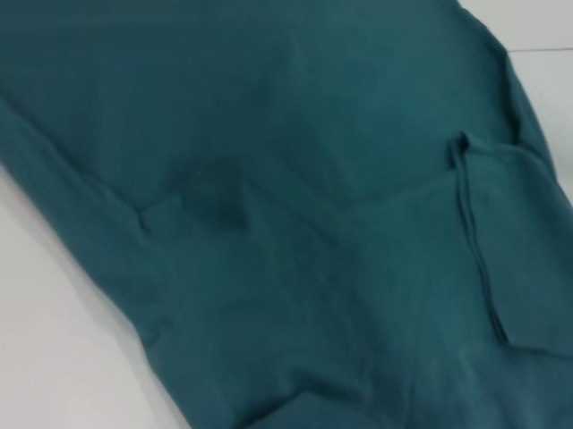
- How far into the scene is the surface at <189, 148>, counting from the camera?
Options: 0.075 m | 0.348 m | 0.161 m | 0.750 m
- 0.348 m
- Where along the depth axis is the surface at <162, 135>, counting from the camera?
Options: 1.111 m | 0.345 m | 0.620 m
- 0.345 m
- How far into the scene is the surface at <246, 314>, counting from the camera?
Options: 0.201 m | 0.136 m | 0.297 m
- 0.297 m
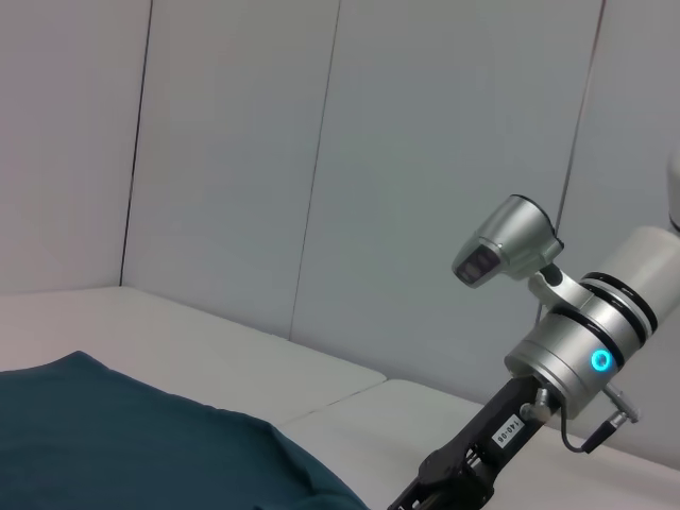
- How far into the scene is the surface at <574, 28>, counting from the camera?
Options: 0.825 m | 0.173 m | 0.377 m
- 0.825 m
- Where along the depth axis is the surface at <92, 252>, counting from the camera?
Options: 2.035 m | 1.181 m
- 1.181 m
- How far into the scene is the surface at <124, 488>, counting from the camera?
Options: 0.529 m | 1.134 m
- 0.529 m
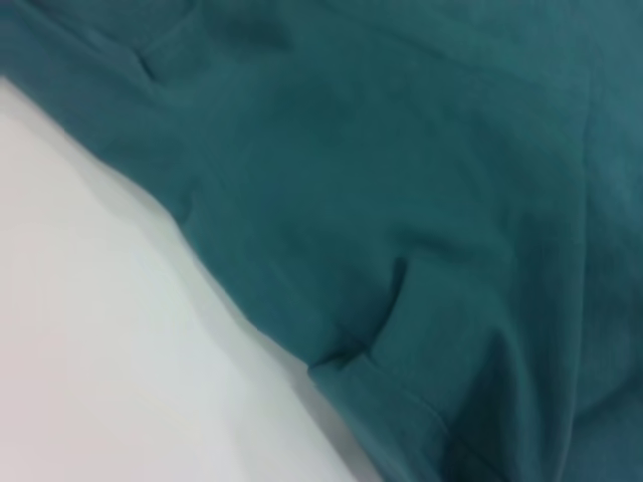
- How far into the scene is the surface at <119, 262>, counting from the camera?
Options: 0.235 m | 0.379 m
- 0.235 m
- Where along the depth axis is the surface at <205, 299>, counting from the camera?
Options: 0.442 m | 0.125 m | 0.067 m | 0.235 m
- 0.235 m
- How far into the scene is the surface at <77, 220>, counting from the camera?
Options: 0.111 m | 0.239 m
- 0.239 m
